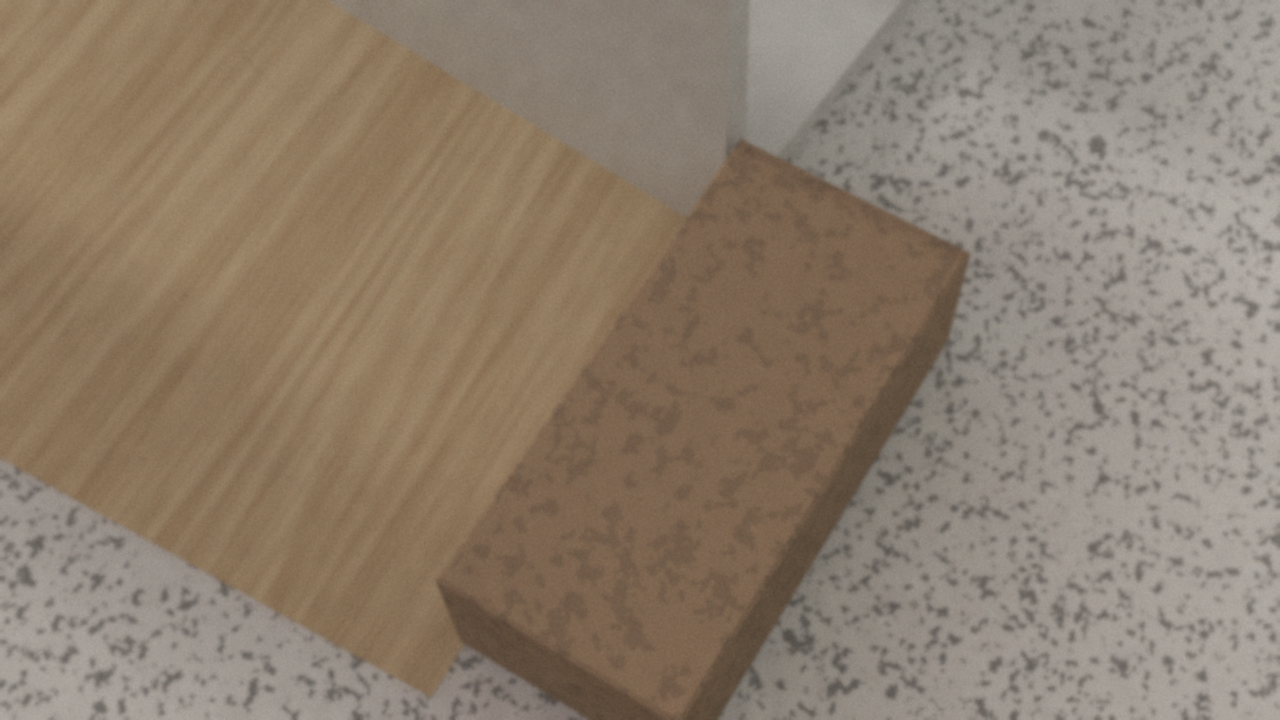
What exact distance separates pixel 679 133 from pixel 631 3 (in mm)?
35

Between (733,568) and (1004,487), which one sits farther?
(1004,487)

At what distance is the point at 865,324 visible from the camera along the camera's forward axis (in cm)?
32.7

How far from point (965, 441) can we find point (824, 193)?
2.25 inches

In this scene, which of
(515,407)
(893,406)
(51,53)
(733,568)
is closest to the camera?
(733,568)

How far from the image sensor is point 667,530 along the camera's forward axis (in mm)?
312

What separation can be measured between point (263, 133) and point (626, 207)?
0.260 ft

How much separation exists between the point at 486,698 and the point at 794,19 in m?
0.156

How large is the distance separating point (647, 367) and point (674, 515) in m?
0.028

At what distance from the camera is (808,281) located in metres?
0.332

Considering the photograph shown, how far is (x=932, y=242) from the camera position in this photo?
0.334 metres

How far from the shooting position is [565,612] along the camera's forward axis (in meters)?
0.307

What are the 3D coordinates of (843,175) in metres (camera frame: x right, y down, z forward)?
(0.042, -0.038, 0.384)

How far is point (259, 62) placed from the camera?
15.79 inches

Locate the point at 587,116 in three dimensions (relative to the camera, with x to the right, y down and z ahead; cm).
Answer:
(-1.1, -4.9, 37.2)

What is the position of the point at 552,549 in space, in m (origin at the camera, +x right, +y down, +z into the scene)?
(-0.015, 0.032, 0.311)

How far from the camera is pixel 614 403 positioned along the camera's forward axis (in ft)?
1.058

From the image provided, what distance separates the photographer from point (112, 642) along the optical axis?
346 mm

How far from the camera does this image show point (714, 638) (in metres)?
0.304

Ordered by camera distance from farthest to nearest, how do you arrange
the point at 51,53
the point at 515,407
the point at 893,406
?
the point at 51,53 > the point at 515,407 > the point at 893,406

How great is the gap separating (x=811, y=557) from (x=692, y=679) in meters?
0.048
